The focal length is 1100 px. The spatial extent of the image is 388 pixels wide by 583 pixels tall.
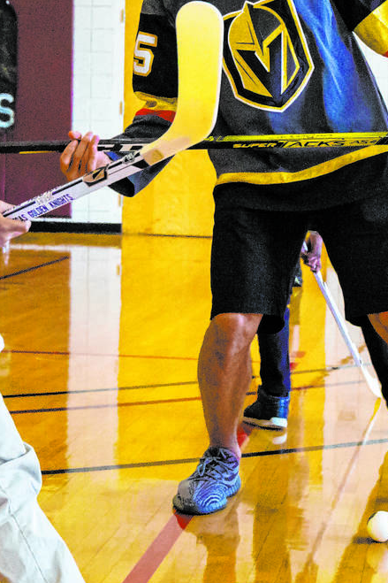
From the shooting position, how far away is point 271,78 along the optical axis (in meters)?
2.50

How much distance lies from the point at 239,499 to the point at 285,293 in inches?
20.9

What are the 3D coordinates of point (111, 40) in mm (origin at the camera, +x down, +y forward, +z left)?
(-2175, 9448, 711)

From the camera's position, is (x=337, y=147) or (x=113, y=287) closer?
(x=337, y=147)

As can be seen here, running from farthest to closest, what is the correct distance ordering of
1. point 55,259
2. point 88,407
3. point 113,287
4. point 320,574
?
point 55,259 > point 113,287 > point 88,407 > point 320,574

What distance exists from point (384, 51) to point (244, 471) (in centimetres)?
118

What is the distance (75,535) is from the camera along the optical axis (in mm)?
2493

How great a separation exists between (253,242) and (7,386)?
5.40 ft

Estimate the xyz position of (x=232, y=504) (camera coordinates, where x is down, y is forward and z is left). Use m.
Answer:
(0.52, 2.72, -0.09)

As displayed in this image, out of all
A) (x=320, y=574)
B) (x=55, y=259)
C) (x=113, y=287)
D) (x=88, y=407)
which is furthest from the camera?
(x=55, y=259)

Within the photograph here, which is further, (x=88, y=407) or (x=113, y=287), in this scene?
(x=113, y=287)

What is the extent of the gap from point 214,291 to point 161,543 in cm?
61

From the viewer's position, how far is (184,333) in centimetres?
513

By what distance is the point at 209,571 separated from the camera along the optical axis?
231 cm

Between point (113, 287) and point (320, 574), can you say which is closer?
point (320, 574)

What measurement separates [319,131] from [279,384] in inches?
46.6

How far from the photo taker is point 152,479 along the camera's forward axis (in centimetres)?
293

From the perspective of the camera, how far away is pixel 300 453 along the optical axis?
3.17m

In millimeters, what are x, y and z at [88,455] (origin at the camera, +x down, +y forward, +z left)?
(459, 3120, 296)

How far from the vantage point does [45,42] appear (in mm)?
9444

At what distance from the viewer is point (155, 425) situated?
347cm

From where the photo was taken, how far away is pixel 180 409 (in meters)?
3.69

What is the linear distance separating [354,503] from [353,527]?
0.16 meters
